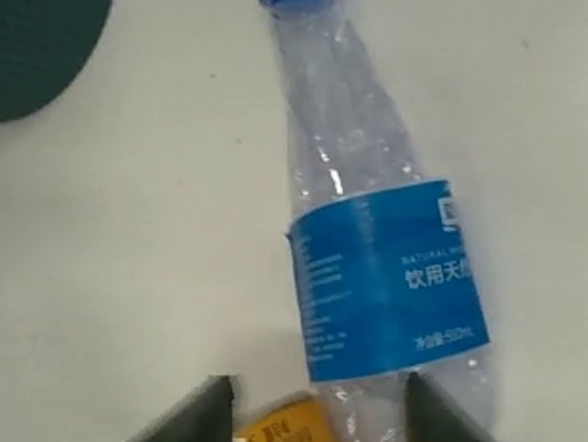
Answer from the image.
Q: please estimate depth for the surface at (474, 10)
Answer in a sentence.
A: The estimated depth of the surface at (474, 10) from the camera is 29.9 cm.
Q: How far away does the surface at (299, 284) sit from the point where this was shot? Answer in a sentence.
A: The range from the camera to the surface at (299, 284) is 29.1 cm.
Q: If I'm looking through this camera, how far away is the blue-labelled bottle seen at (375, 279)? Answer in a sentence.
A: Measured from the camera, the blue-labelled bottle seen at (375, 279) is 26.3 cm away.
